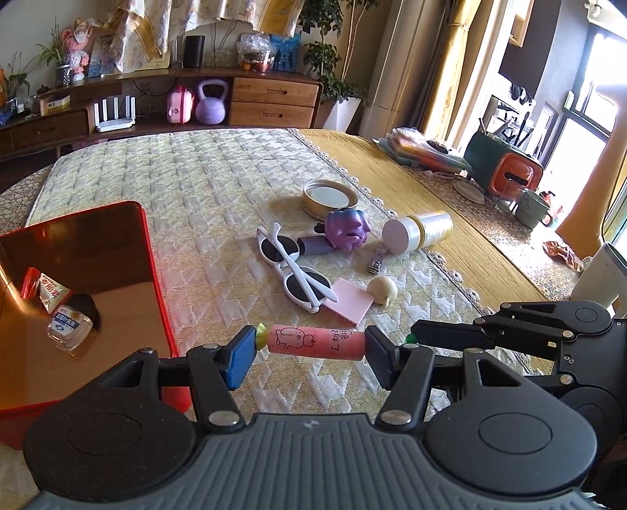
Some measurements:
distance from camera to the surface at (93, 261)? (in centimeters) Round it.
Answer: 24 cm or so.
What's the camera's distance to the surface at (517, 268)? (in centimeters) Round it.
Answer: Close to 41 cm.
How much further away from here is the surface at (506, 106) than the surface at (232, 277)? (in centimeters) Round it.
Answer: The surface at (506, 106) is farther by 128 cm.
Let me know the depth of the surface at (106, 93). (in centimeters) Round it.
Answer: Looks like 117 cm.
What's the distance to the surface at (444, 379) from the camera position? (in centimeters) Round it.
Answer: That's 9 cm.
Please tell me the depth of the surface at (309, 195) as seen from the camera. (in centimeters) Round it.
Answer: I'd say 38 cm.
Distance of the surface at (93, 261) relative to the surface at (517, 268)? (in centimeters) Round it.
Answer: 60 cm
